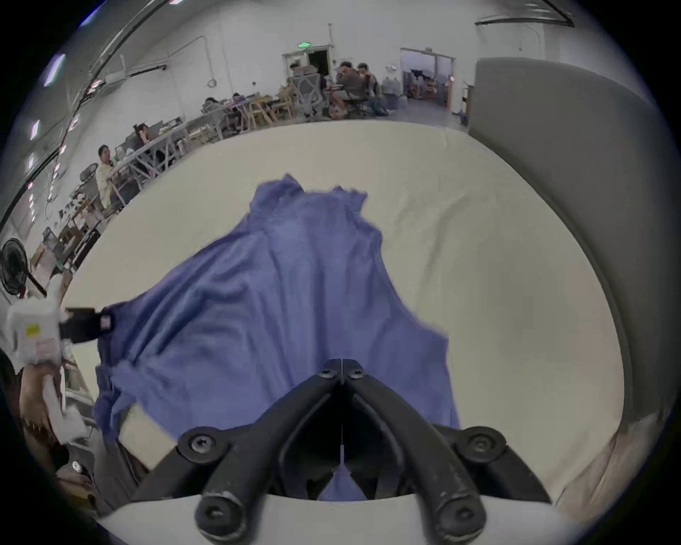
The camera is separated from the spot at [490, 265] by 10 inches.
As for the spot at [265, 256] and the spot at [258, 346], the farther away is the spot at [265, 256].
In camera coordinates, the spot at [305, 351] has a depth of 8 inches.
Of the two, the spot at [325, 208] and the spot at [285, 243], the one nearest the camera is the spot at [285, 243].
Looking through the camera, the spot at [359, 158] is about 21 inches away.
